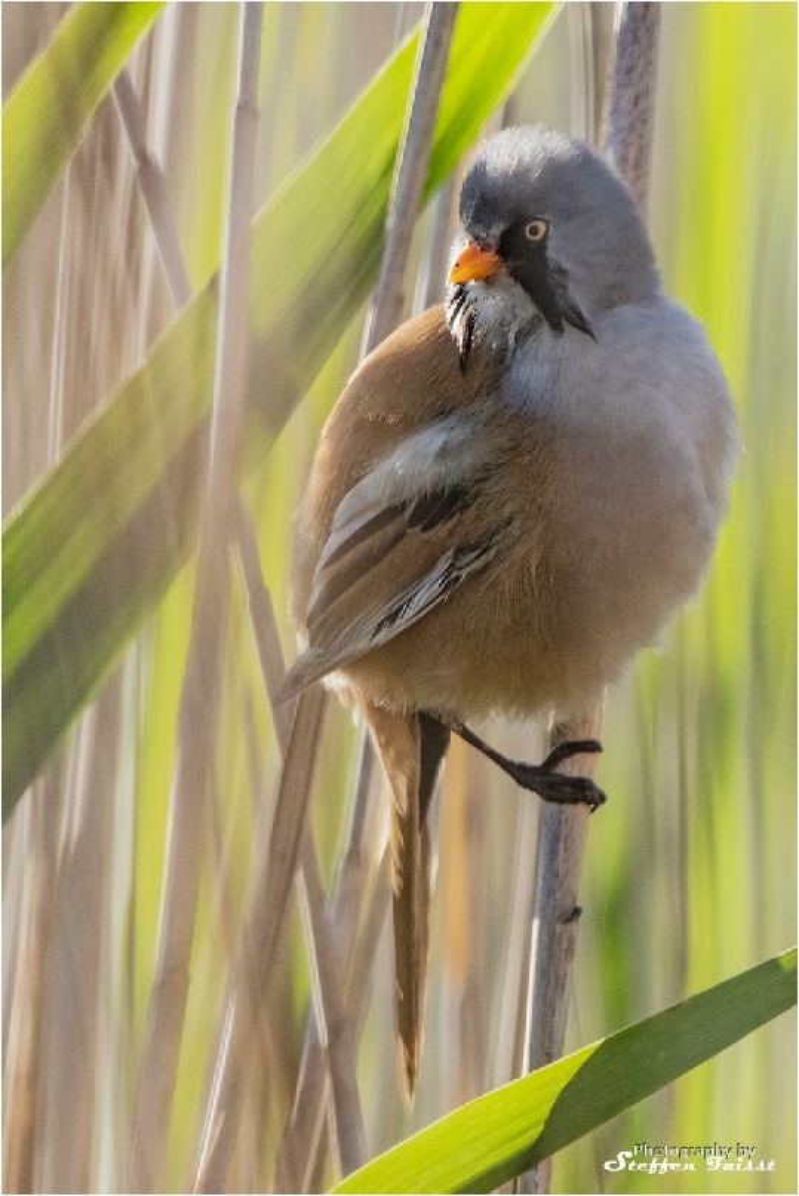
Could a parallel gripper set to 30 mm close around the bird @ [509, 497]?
No.

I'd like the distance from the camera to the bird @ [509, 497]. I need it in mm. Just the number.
275

